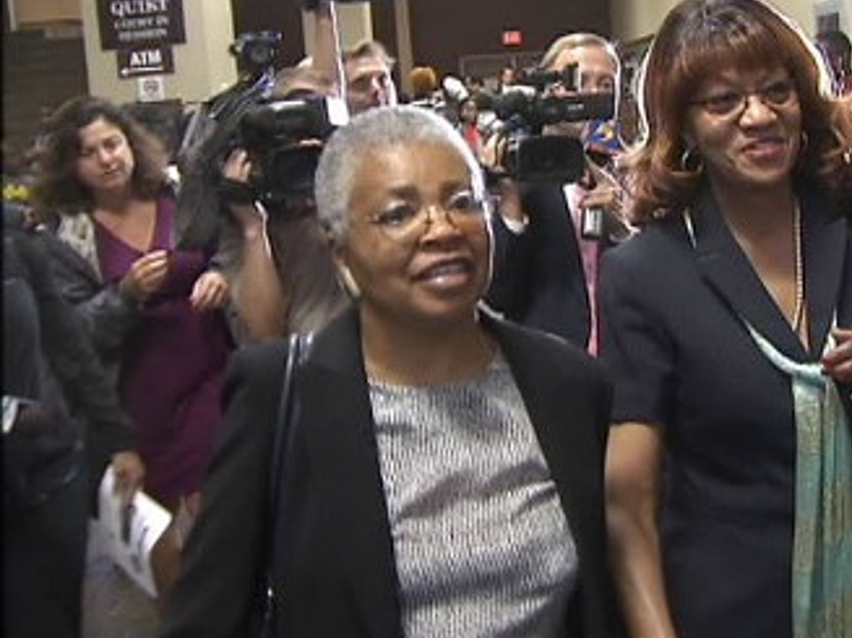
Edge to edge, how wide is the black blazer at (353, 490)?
Around 0.55 m
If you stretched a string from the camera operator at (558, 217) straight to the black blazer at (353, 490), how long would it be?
Around 1.58 m
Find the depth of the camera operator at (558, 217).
Around 4.29 m
